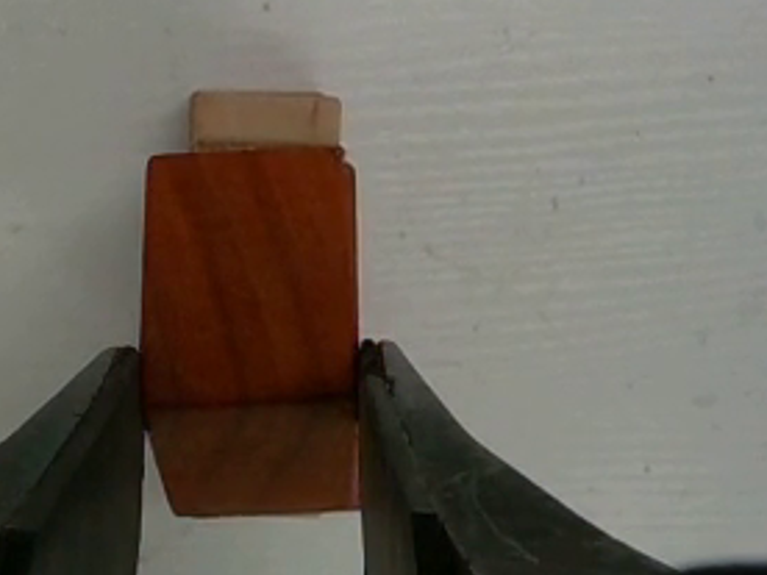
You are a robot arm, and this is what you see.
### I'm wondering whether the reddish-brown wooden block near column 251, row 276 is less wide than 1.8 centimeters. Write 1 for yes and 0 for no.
0

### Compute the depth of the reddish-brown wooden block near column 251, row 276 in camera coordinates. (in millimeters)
159 millimeters

